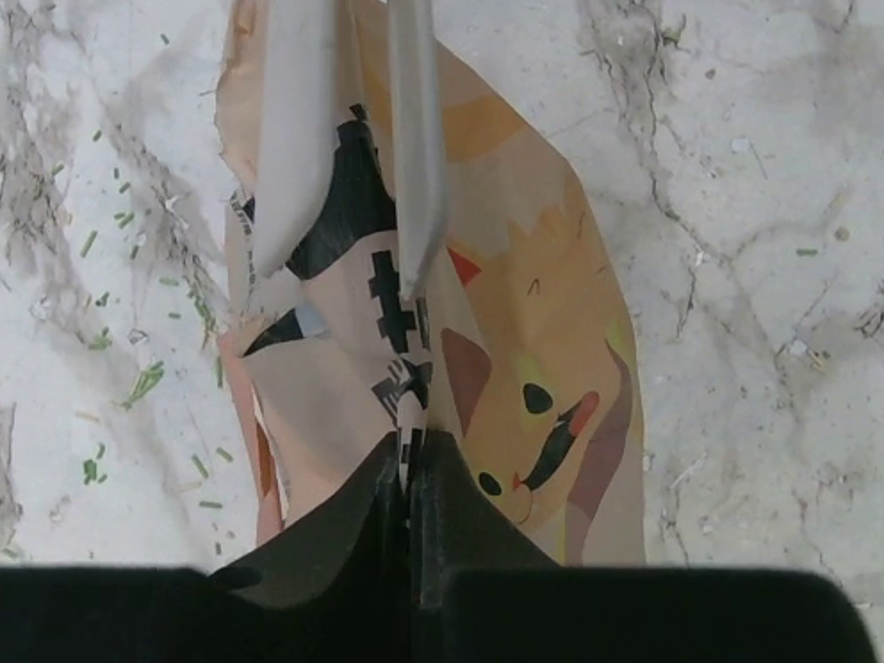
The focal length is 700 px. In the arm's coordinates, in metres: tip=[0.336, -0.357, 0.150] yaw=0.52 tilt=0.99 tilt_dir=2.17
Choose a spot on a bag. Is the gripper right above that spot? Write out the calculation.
Bag: at (510, 357)
Spot straight below the gripper: (466, 445)
Offset right in the picture ≈ 0.019 m
Offset up in the picture ≈ 0.021 m
Picture right, in the arm's axes = (cos(yaw), sin(yaw)) = (cos(0.52), sin(0.52)) = (0.868, 0.497)
Picture up, in the arm's axes = (-sin(yaw), cos(yaw)) = (-0.497, 0.868)
Move = offset right × picture right + offset up × picture up = 0.019 × (0.868, 0.497) + 0.021 × (-0.497, 0.868) = (0.006, 0.028) m
Target = tip + move = (0.336, -0.357) + (0.006, 0.028) = (0.342, -0.329) m
Distance to move = √(0.006² + 0.028²) = 0.029 m
Lined up (within 0.02 m)? 0.029 ≥ 0.02, so no
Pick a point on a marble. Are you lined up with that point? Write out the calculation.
Marble: at (772, 98)
Spot straight below the gripper: (466, 445)
Offset right in the picture ≈ 0.122 m
Offset up in the picture ≈ 0.135 m
Picture right, in the arm's axes = (cos(yaw), sin(yaw)) = (cos(0.52), sin(0.52)) = (0.868, 0.497)
Picture up, in the arm's axes = (-sin(yaw), cos(yaw)) = (-0.497, 0.868)
Move = offset right × picture right + offset up × picture up = 0.122 × (0.868, 0.497) + 0.135 × (-0.497, 0.868) = (0.039, 0.178) m
Target = tip + move = (0.336, -0.357) + (0.039, 0.178) = (0.375, -0.179) m
Distance to move = √(0.039² + 0.178²) = 0.182 m
Lined up (within 0.02 m)? 0.182 ≥ 0.02, so no
